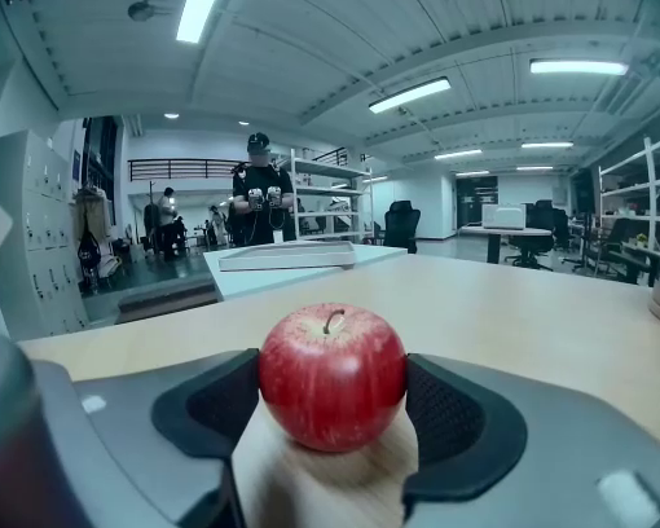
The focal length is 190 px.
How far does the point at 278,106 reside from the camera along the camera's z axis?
2677 millimetres

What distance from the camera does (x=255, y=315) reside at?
0.851ft

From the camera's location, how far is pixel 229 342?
195 millimetres

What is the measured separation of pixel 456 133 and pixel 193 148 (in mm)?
8453

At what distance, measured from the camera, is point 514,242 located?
2.673 m

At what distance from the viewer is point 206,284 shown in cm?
235.3

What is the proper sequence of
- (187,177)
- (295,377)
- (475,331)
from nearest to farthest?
(295,377)
(475,331)
(187,177)

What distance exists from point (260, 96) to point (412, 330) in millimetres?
3548

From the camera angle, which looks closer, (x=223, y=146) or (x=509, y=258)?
(x=509, y=258)

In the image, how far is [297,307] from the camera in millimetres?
277

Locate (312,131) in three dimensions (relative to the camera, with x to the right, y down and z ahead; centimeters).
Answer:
(-35.4, -261.9, 339.7)

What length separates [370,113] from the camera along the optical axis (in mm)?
3023

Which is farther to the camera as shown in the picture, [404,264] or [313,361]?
[404,264]

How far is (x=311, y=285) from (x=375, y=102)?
9.885 ft

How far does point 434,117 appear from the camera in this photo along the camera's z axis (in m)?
2.960

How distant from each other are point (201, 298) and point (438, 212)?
564.9 cm

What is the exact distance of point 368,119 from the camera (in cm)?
327.5

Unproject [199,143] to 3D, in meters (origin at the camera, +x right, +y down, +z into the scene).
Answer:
(-4.941, -4.537, 5.861)

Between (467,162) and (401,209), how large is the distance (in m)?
4.233

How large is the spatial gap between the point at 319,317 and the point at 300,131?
13.457ft

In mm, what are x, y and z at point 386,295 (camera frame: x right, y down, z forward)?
(88, 50, 296)

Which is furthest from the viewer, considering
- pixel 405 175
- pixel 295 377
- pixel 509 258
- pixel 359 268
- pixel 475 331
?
pixel 405 175

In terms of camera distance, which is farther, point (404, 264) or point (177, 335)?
point (404, 264)
